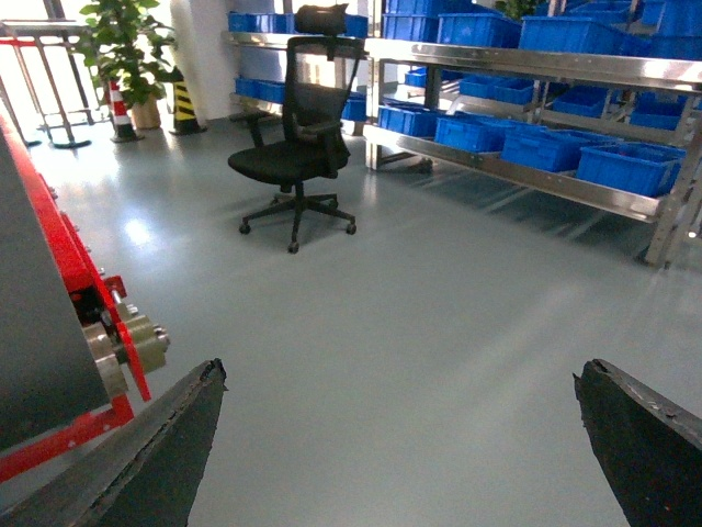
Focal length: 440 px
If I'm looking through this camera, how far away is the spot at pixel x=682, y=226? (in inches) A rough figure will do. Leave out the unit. 80
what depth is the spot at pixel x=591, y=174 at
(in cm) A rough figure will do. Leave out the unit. 211
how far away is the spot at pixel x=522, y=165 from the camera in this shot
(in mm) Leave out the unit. 2369
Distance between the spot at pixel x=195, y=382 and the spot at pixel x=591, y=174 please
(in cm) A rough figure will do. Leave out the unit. 238
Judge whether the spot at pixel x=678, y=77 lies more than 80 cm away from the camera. yes
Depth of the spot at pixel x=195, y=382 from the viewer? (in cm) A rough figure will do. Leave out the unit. 9
